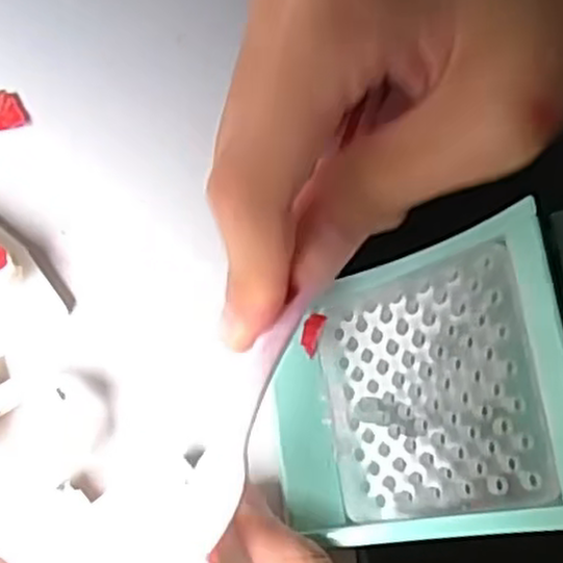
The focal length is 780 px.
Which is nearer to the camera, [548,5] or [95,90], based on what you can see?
[548,5]

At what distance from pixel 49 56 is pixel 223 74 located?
2.34 inches

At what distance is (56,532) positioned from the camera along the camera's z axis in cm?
20.2

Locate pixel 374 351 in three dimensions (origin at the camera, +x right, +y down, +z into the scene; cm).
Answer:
(2.5, 2.0, 21.9)

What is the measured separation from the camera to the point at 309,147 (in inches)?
6.55

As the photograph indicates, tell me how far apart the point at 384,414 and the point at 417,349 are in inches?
0.83

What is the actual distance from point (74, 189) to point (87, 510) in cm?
10.5

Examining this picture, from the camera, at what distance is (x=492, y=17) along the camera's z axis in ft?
0.541

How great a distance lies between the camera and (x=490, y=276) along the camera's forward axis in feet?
0.646

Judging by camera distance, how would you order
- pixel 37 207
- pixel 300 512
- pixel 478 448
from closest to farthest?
pixel 478 448 < pixel 300 512 < pixel 37 207

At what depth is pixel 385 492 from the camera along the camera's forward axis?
0.211 meters

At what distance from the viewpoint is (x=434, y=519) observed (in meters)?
0.200

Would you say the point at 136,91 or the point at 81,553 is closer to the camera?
the point at 81,553

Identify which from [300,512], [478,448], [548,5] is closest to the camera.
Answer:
[548,5]

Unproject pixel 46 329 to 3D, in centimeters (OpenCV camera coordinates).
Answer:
(-7.4, 1.5, 23.6)

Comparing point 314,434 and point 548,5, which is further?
point 314,434

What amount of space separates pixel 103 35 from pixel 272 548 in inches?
7.11

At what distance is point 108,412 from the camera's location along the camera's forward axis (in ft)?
0.760

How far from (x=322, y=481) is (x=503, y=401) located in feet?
0.196

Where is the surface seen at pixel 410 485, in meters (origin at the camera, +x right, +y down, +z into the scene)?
(0.034, 0.054, 0.206)

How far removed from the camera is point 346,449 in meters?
0.223

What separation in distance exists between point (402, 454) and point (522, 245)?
0.063 m

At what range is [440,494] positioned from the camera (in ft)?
0.654
